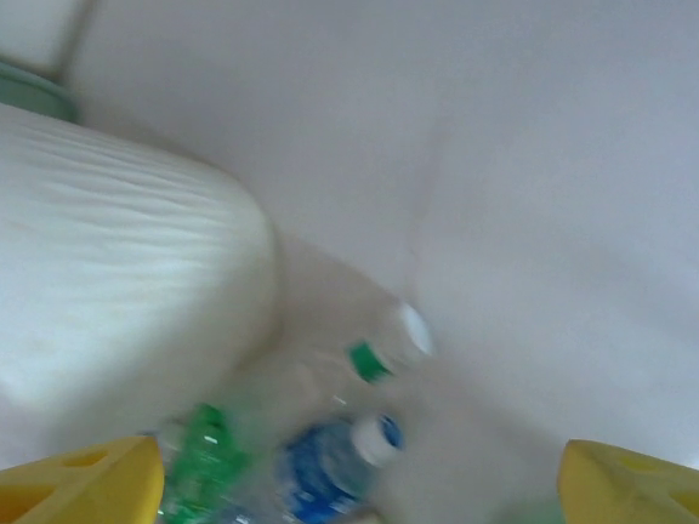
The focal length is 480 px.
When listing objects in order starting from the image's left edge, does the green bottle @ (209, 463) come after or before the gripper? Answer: Before.
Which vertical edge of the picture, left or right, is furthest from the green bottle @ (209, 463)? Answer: Right.
